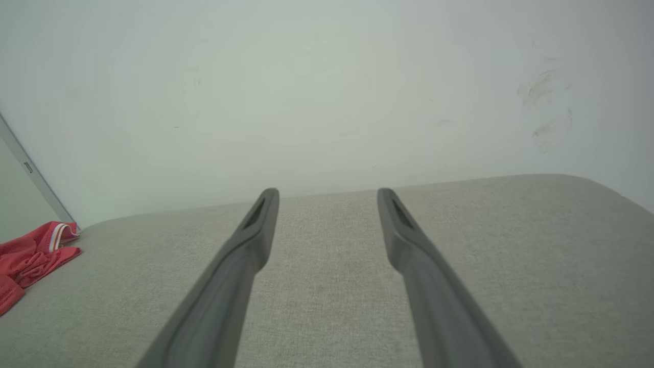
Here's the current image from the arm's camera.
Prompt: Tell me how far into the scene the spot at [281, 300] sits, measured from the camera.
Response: The camera is separated from the spot at [281, 300] by 26.9 cm.

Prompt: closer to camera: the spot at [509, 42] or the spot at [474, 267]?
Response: Checking the spot at [509, 42] against the spot at [474, 267], the one with less depth is the spot at [474, 267].

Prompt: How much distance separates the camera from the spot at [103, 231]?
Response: The distance between the lens and the spot at [103, 231] is 53.5 cm.

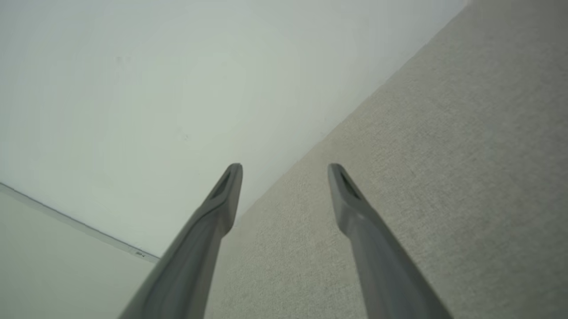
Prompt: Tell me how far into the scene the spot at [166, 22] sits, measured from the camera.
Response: The camera is separated from the spot at [166, 22] by 49.9 cm.

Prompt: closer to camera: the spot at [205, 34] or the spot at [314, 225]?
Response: Checking the spot at [205, 34] against the spot at [314, 225], the one with less depth is the spot at [314, 225].

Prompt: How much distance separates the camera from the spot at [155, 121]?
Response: The distance between the lens and the spot at [155, 121] is 63.9 cm.

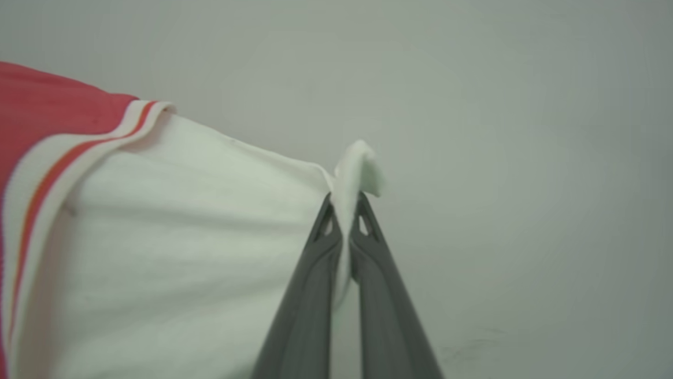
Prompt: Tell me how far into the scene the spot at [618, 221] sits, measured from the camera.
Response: The camera is separated from the spot at [618, 221] by 35.3 cm.

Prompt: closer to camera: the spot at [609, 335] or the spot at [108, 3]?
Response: Checking the spot at [609, 335] against the spot at [108, 3], the one with less depth is the spot at [108, 3].

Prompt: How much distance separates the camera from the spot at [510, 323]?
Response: The distance between the lens and the spot at [510, 323] is 41.4 cm.

